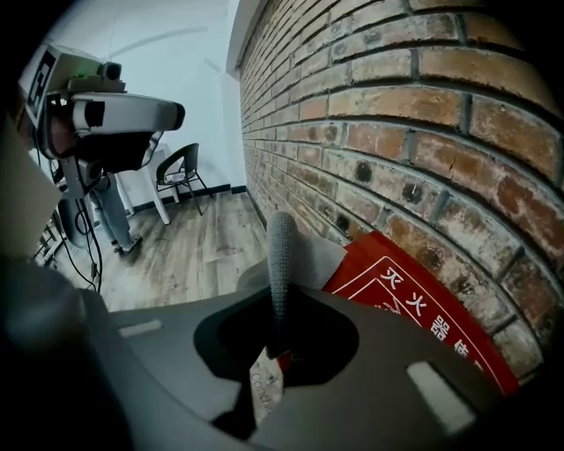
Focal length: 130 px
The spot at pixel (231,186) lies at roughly 64.4 inches from the camera.
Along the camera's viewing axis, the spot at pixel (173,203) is 59.3 inches out.
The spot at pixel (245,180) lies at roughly 63.9 inches from the camera.
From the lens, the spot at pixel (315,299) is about 2.9 inches away.
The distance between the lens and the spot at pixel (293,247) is 4.3 inches.
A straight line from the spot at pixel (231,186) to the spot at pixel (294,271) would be 68.5 inches long.
